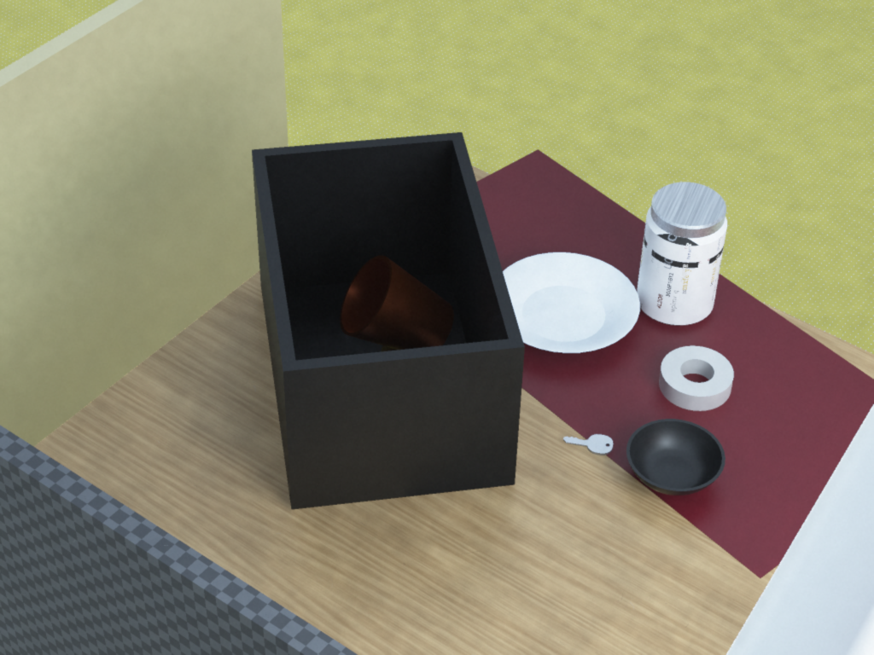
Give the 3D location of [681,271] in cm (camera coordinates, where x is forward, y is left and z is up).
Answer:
(165.6, -23.3, 5.3)

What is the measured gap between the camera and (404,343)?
1.593 meters

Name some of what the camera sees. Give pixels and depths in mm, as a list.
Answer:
- plate (571, 302): 1727 mm
- jar (682, 253): 1641 mm

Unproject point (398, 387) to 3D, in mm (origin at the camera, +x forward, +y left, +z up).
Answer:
(1446, 32, -50)

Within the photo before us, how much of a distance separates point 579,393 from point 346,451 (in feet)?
0.863

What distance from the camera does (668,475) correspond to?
1560mm

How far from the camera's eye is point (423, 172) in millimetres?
1665

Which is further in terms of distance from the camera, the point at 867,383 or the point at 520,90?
the point at 520,90

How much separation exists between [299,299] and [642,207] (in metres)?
1.588

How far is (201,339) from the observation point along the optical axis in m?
1.684

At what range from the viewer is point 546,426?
1.608 meters

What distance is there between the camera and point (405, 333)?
158.3 cm

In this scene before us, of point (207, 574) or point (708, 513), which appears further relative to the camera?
point (708, 513)

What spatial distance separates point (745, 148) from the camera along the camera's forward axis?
3351 mm

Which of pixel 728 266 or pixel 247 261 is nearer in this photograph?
pixel 247 261

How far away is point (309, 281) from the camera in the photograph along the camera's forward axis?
1735 millimetres

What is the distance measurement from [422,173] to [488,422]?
0.293 meters

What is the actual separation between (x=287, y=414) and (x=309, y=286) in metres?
0.315
